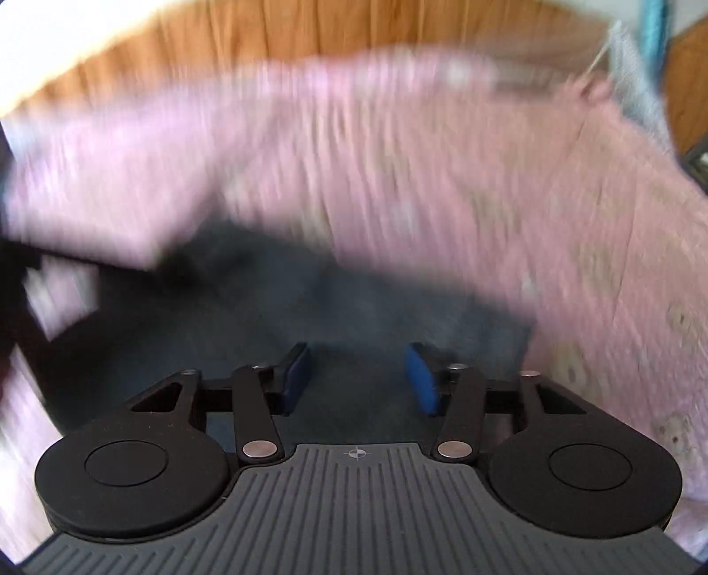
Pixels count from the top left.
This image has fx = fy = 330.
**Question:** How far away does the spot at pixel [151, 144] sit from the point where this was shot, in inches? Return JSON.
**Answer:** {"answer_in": 20.6}

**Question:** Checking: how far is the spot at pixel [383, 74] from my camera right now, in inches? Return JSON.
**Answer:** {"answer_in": 21.3}

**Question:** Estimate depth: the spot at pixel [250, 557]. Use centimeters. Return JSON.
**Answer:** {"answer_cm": 3.4}

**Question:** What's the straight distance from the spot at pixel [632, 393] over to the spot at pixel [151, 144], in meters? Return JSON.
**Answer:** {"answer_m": 0.788}

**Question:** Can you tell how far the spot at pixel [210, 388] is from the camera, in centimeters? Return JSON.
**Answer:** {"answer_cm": 8.6}

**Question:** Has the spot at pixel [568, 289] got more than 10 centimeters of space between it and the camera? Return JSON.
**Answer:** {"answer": true}

